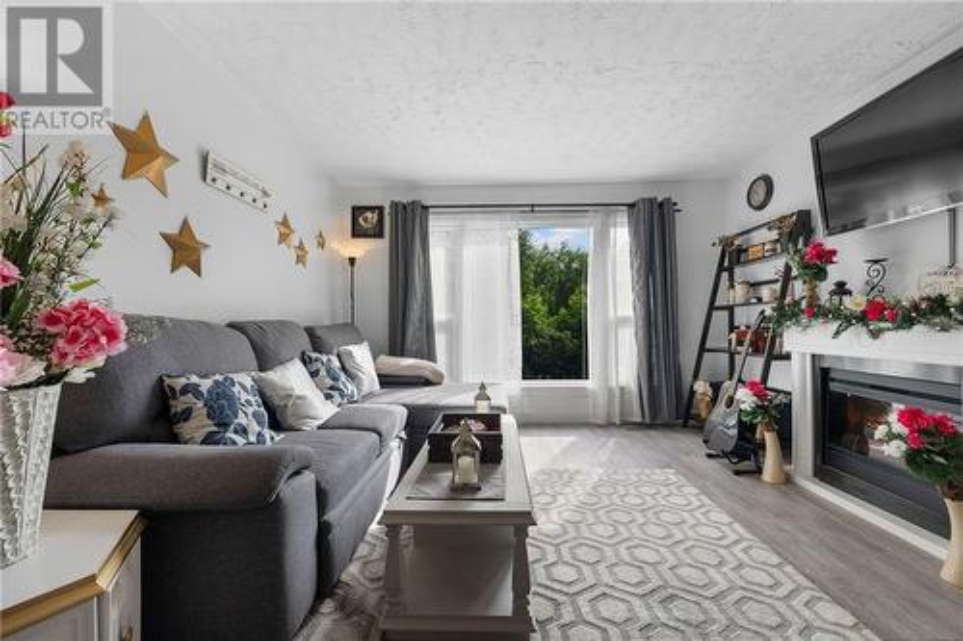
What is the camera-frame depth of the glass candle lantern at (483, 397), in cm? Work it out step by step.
Opposite edges: (482, 381), (482, 412)
Real size across the line of sight ≈ 18.0 cm
Apparent size = 412 − 381 = 31 px
Focal length ≈ 470 px
Depth = focal length × real size ÷ apparent size = 470 × 18.0 ÷ 31 = 272.9 cm
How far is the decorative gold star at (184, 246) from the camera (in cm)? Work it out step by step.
Opposite edges: (186, 217), (186, 269)
Real size across the line of sight ≈ 25.8 cm
Apparent size = 269 − 217 = 52 px
Depth = focal length × real size ÷ apparent size = 470 × 25.8 ÷ 52 = 233.2 cm
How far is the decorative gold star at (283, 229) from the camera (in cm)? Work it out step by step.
Opposite edges: (284, 212), (287, 246)
Real size across the line of sight ≈ 25.0 cm
Apparent size = √((287 − 284)² + (246 − 212)²) = 34 px
Depth = focal length × real size ÷ apparent size = 470 × 25.0 ÷ 34 = 345.6 cm
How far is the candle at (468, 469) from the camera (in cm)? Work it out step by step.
Opposite edges: (467, 456), (467, 485)
Real size across the line of sight ≈ 10.1 cm
Apparent size = 485 − 456 = 29 px
Depth = focal length × real size ÷ apparent size = 470 × 10.1 ÷ 29 = 163.7 cm
